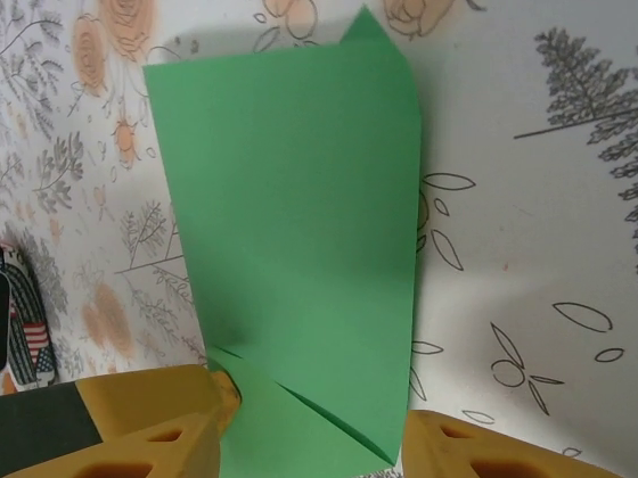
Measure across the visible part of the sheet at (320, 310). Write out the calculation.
True size ~ 12.5 cm
Opposite edges: (274, 52), (350, 477)
Size in the image = sqrt((350 - 274)**2 + (477 - 52)**2) = 432 px
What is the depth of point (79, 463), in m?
0.070
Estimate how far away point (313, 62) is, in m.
0.100
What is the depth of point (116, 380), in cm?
12.9
